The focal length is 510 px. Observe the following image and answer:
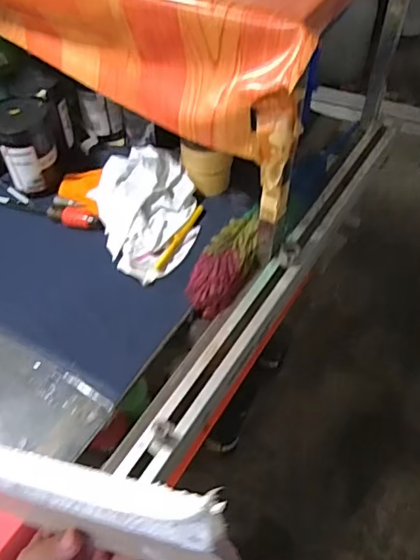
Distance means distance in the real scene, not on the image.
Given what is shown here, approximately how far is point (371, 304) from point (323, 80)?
4.583 ft

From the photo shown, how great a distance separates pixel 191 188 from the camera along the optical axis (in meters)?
1.030

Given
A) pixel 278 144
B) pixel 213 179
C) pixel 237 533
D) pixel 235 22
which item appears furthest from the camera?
pixel 237 533

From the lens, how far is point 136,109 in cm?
86.5

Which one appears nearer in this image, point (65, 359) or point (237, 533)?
point (65, 359)

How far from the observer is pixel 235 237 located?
91.0 centimetres

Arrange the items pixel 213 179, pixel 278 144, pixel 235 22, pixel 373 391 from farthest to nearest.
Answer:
pixel 373 391 → pixel 213 179 → pixel 278 144 → pixel 235 22

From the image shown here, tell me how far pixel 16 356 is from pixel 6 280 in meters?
0.168

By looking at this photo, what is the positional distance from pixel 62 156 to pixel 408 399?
49.32 inches

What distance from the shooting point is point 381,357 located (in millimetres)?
1721

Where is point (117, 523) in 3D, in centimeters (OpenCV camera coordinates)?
(-5.5, 14.6, 28.6)

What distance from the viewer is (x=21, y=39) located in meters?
0.945

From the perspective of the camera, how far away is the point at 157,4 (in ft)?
2.250

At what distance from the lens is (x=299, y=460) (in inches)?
59.43

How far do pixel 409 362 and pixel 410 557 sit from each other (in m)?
0.617

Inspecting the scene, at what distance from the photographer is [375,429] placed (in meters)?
1.553

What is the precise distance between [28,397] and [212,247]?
0.400 metres

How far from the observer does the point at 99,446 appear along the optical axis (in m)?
0.720

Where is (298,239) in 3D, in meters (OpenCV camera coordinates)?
(0.156, -0.070, 0.924)

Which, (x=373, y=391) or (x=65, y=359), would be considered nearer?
(x=65, y=359)

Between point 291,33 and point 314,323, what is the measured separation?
1.262 meters

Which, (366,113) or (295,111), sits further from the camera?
(366,113)

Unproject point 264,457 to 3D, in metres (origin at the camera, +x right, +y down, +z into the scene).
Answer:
(0.167, 0.550, 1.528)
